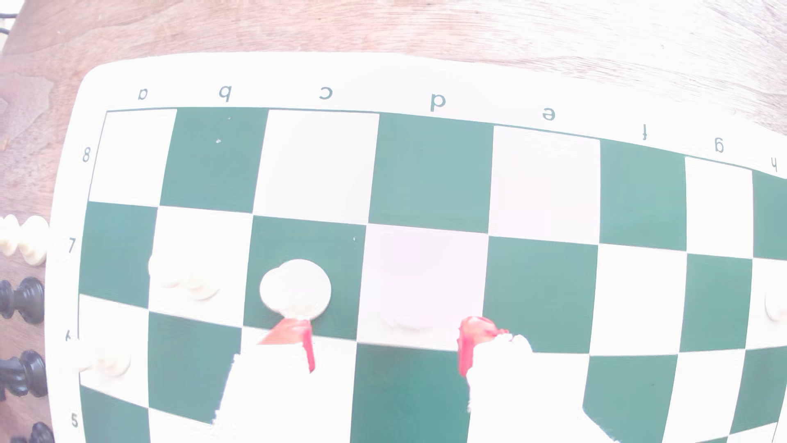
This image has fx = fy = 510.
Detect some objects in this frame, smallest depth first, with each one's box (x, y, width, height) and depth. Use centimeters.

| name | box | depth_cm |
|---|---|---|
| white chess piece | [148, 251, 71, 49] | 13.2 |
| black chess piece | [0, 277, 44, 47] | 14.2 |
| white chess piece | [259, 259, 72, 61] | 14.2 |
| white chess piece | [71, 340, 60, 37] | 14.3 |
| white chess piece | [0, 215, 49, 50] | 14.4 |
| green white chessboard | [46, 53, 741, 390] | 15.7 |

